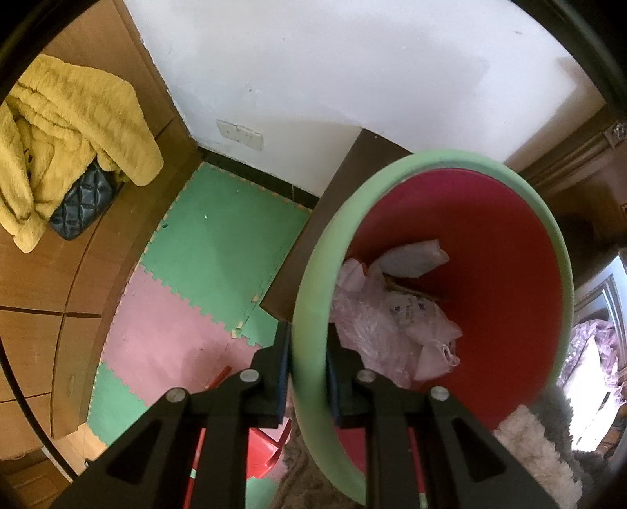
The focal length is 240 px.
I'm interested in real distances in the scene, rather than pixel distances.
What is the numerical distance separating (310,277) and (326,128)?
495 millimetres

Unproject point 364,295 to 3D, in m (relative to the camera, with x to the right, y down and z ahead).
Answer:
(0.068, 0.033, 0.264)

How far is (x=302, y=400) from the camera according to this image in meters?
0.087

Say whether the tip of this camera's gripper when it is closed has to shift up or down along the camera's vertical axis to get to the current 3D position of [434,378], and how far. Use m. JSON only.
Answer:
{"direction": "down", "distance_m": 0.099}

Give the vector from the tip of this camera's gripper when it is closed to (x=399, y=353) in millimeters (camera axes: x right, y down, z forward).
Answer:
(107, 62, 109)

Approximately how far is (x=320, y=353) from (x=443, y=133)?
16.97 inches

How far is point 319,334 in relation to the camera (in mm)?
94

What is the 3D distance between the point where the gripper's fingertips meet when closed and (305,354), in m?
0.039

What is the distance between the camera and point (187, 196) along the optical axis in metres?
0.945

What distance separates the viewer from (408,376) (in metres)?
0.231

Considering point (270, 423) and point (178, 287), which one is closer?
point (270, 423)

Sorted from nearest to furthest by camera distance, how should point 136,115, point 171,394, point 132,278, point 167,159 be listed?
point 171,394
point 136,115
point 167,159
point 132,278

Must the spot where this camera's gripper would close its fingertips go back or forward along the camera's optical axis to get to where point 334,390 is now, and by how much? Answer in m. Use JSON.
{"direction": "back", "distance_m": 0.054}

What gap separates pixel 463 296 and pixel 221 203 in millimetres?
933

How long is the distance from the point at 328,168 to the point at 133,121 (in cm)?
54.5

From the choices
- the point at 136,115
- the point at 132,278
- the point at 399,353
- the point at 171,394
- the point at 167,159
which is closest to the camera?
the point at 171,394

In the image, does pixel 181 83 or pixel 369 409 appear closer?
pixel 369 409

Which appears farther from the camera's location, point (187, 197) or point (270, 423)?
point (187, 197)

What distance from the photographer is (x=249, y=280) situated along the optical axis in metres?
0.891

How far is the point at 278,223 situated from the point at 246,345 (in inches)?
19.12

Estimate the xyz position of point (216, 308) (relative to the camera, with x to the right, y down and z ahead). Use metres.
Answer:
(-0.333, 0.162, 0.868)

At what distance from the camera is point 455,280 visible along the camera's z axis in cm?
25.4

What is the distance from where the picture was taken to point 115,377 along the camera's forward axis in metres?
0.786

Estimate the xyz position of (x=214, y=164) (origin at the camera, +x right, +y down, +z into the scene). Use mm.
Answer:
(-404, -463, 971)

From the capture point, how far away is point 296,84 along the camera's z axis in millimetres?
385

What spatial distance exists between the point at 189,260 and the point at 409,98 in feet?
3.001

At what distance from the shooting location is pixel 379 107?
0.355 meters
